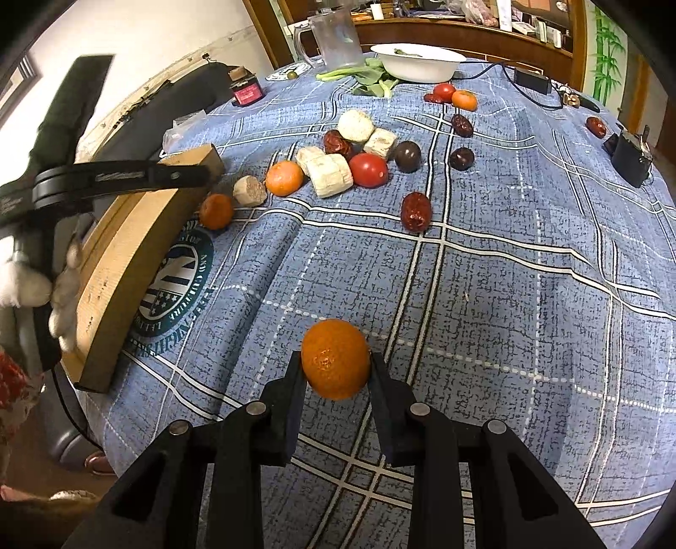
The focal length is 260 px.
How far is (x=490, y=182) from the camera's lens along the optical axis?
0.171 m

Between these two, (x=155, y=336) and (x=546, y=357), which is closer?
(x=546, y=357)

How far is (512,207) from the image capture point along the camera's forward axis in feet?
0.508

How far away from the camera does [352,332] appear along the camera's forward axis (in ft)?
0.349

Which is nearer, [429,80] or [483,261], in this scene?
[483,261]

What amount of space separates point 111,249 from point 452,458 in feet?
1.456

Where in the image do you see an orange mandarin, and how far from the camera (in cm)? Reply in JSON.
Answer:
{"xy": [336, 365], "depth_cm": 9.7}

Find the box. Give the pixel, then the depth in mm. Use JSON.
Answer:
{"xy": [139, 249], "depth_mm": 191}

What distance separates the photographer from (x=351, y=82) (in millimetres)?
333

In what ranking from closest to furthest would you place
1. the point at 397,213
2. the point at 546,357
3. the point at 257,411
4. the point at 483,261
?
the point at 257,411
the point at 546,357
the point at 483,261
the point at 397,213

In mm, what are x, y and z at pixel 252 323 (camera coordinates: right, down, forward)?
(-54, 21, 167)

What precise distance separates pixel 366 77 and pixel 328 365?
0.452 m

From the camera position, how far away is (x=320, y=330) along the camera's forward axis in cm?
10.6

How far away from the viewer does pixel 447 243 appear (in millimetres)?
158

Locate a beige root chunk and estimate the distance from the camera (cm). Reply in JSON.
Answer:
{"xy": [250, 190], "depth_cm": 21.6}

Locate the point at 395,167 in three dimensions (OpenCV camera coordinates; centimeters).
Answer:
(5.4, -11.0, 20.7)

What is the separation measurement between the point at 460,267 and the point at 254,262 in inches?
5.44

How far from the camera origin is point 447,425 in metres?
0.065

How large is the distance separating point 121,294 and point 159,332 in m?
0.054

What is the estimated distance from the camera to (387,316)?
148mm
